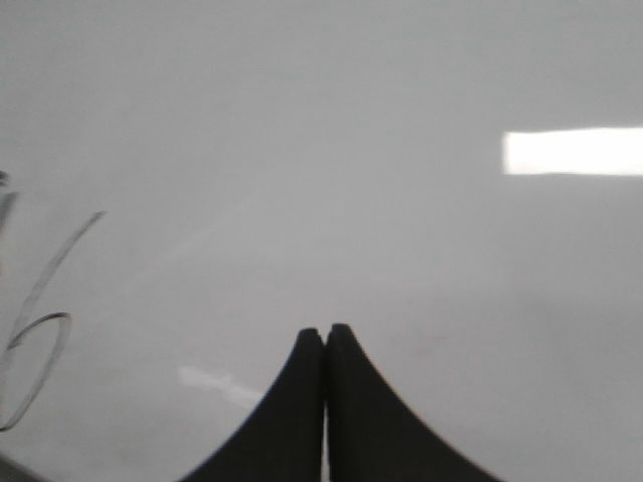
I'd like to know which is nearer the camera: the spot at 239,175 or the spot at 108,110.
spot at 239,175
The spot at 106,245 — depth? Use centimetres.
28.8
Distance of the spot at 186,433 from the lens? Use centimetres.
22.7
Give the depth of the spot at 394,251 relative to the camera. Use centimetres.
21.4
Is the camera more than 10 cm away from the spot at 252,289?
yes
